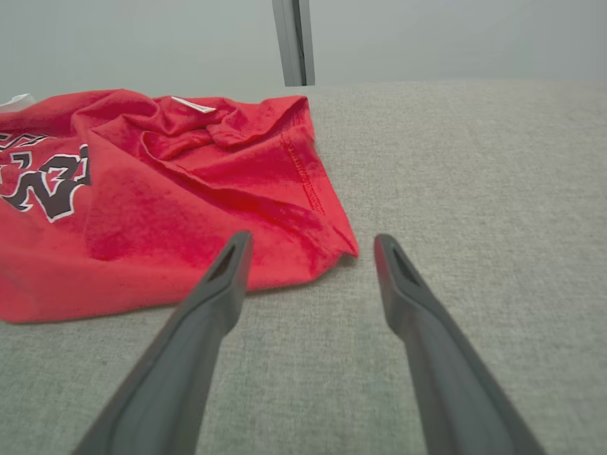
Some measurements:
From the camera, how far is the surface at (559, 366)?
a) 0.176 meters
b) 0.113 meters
b
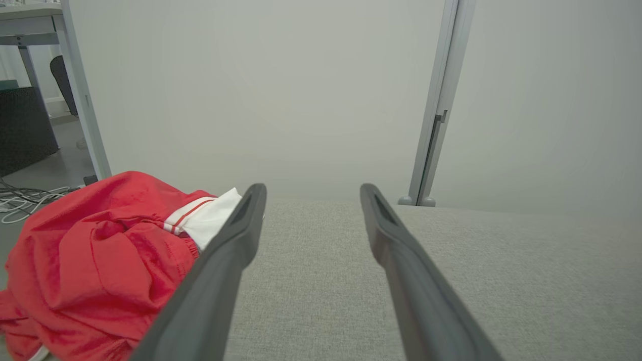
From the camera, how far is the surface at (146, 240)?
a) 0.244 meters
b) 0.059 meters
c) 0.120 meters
a
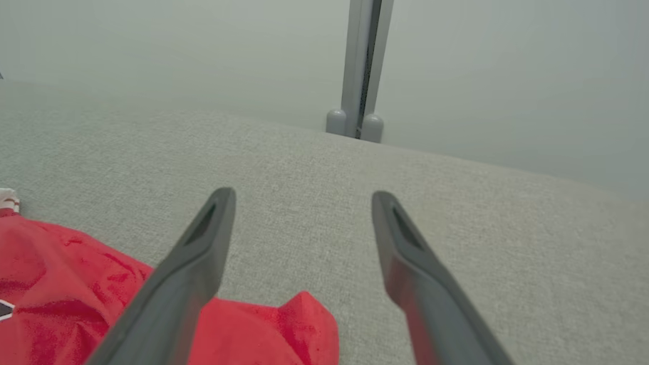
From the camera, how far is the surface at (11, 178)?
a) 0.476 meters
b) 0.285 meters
b
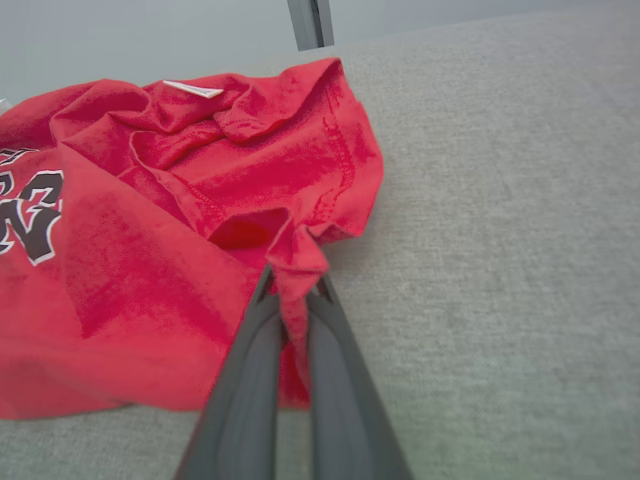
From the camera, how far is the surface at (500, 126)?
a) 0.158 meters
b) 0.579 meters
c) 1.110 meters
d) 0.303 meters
a
